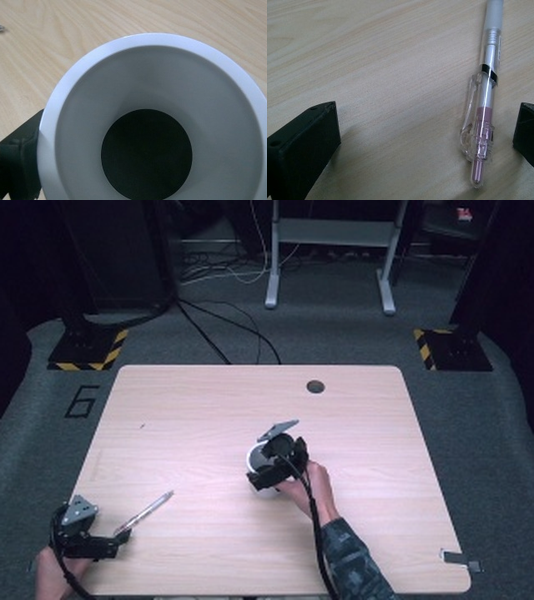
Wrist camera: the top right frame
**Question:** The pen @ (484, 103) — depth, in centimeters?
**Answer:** 10.2 cm

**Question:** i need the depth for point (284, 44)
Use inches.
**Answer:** 5.3 in

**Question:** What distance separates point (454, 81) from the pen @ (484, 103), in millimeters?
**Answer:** 23 mm

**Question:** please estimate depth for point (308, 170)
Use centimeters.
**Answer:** 6.7 cm

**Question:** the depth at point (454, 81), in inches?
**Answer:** 4.5 in

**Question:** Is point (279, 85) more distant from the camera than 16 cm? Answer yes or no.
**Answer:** No

